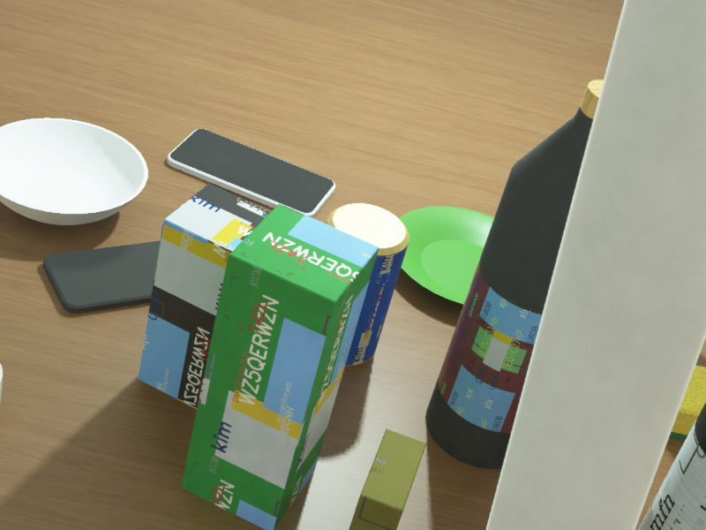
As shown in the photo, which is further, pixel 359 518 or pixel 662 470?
pixel 662 470

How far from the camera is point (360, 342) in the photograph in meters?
1.010

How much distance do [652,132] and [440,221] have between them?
0.783 m

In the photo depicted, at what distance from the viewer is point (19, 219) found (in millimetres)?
1087

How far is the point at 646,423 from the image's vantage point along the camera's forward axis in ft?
1.640

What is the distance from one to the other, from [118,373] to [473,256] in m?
0.380

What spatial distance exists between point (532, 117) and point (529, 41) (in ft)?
0.655

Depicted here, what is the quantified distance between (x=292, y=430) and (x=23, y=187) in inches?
17.02

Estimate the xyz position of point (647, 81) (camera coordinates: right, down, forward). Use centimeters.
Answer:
(9.8, -6.1, 41.8)

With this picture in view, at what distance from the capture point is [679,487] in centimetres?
83.1

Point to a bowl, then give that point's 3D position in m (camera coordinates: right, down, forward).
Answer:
(67, 170), at (-0.261, -0.086, 1.151)

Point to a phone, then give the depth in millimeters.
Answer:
(251,172), 1210 millimeters

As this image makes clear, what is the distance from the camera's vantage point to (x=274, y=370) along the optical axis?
2.607 ft

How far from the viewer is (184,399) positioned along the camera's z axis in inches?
37.42

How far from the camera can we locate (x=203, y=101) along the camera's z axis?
131.3 cm

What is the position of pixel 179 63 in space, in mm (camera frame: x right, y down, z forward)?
(-188, -219, 1365)

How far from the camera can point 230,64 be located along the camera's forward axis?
138.9 cm

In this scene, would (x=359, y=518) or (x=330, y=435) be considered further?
(x=330, y=435)

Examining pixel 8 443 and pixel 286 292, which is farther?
pixel 8 443
